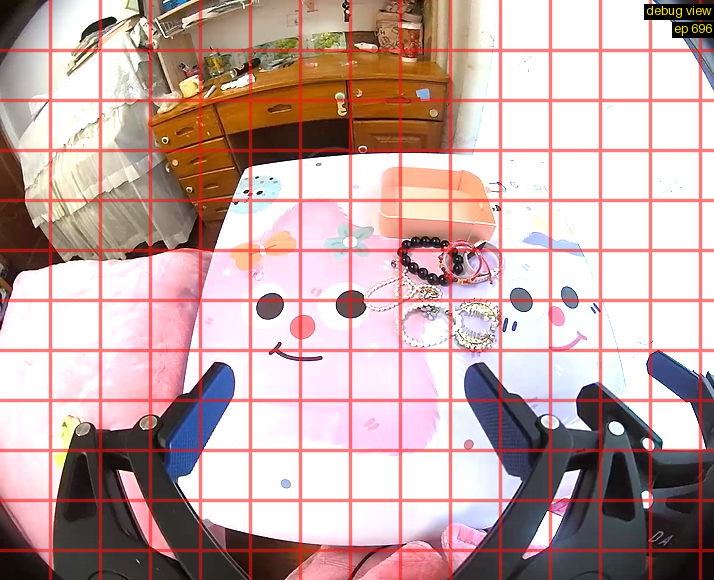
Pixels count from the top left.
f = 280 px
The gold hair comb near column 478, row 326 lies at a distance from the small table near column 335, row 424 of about 22.0 centimeters.
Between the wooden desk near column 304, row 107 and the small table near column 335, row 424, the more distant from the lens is the wooden desk.
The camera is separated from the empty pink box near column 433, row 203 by 45.4 centimeters.
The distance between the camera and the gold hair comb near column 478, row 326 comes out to 33.4 centimeters.
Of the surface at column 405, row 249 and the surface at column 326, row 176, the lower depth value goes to the surface at column 405, row 249.
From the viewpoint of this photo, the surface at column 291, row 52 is 101.1 centimeters away.
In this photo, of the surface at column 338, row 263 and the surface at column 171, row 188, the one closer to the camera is the surface at column 338, row 263.
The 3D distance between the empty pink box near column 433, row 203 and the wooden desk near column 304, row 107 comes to 68.2 centimeters.
